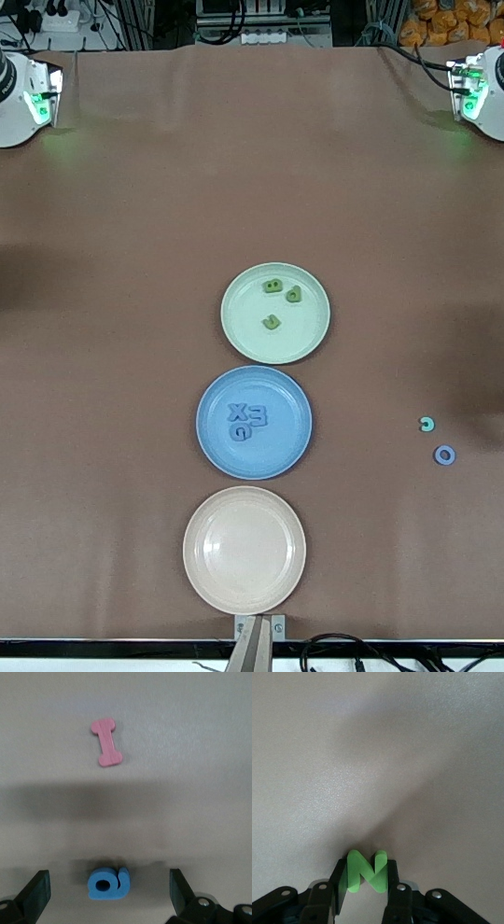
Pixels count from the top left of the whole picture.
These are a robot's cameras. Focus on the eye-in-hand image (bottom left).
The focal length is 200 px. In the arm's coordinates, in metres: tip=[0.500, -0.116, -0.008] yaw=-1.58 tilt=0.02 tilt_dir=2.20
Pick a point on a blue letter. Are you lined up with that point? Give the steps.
Blue letter: at (108, 883)
Going straight down, the gripper lands at: (109, 872)
Error right in the image: about -0.001 m
Error up in the image: about -0.008 m
Image right, in the arm's axes = (cos(yaw), sin(yaw)) = (cos(-1.58), sin(-1.58)) = (-0.009, -1.000)
Image up, in the arm's axes = (-sin(yaw), cos(yaw)) = (1.000, -0.009)
Move = error right * image right + error up * image up = -0.001 * (-0.009, -1.000) + (-0.008) * (1.000, -0.009) = (-0.008, 0.001) m
Goal = tip + move = (0.500, -0.116) + (-0.008, 0.001) = (0.492, -0.115) m
Distance to move = sqrt((-0.008)^2 + 0.001^2) = 0.008 m
Lined up (within 0.02 m)? 0.008 < 0.02, so yes
